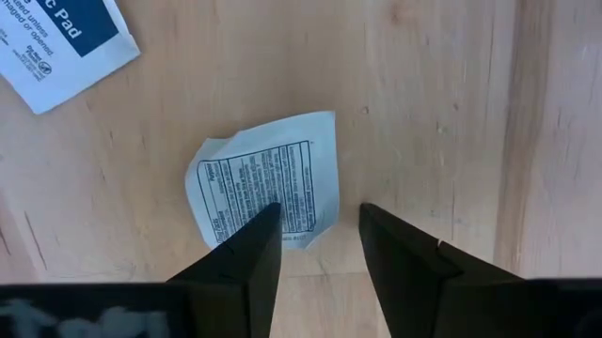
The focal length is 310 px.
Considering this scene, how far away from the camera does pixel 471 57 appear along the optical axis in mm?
82

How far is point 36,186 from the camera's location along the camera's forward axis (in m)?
0.101

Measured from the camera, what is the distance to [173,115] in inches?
3.64

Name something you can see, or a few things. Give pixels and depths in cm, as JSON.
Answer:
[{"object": "printed packet", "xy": [268, 192], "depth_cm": 10.0}]

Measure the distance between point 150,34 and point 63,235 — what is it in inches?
3.05

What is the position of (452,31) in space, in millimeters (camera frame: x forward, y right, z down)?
(80, 41, -36)

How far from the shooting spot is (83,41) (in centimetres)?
8.6

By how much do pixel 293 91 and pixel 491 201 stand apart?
7.3 cm

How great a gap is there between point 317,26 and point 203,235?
0.076 m

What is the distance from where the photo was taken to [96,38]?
3.37 inches

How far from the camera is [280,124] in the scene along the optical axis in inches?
3.62

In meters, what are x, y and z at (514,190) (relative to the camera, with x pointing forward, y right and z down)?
(0.096, 0.068, 0.007)

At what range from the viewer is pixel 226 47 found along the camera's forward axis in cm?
8.5

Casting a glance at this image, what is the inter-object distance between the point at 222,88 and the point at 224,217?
0.042 m

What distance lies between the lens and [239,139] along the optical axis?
0.308 ft
